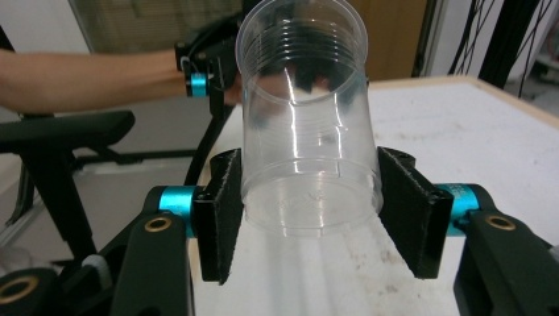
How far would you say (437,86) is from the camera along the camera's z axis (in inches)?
22.84

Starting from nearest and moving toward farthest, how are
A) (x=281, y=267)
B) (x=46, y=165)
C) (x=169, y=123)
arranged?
(x=281, y=267)
(x=46, y=165)
(x=169, y=123)

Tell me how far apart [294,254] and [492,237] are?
0.219 metres

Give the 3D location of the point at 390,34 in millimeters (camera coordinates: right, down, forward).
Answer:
(698, -769, 1784)

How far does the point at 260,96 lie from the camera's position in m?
0.093

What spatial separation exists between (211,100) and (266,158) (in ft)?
0.348

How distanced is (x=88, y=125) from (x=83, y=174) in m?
1.285

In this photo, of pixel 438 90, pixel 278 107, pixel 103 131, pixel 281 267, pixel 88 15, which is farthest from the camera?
pixel 88 15

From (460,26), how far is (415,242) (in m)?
2.149

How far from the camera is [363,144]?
0.297 ft

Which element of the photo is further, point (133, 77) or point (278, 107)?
point (133, 77)

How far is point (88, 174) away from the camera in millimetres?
1447

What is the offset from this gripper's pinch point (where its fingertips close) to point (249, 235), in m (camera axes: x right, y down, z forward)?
(-0.039, 0.072, 0.176)

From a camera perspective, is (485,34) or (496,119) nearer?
(496,119)

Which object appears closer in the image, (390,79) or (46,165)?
(46,165)

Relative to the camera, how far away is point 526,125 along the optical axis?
432 millimetres

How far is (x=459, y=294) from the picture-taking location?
74 mm

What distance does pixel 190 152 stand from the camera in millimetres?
1579

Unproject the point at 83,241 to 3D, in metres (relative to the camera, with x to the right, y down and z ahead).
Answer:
(-0.377, 0.162, 0.548)

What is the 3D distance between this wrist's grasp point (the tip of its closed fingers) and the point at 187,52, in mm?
146

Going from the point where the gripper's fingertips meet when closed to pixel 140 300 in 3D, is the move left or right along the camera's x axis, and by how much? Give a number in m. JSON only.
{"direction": "left", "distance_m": 0.032}

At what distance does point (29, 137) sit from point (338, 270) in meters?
0.437

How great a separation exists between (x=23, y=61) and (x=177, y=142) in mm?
1380

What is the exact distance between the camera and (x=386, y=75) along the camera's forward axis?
76.20 inches

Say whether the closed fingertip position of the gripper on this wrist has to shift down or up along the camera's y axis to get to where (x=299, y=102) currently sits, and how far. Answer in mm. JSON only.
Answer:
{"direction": "up", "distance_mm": 24}

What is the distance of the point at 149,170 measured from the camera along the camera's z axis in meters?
1.460

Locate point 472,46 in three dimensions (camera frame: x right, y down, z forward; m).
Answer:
(0.746, -0.429, 1.097)
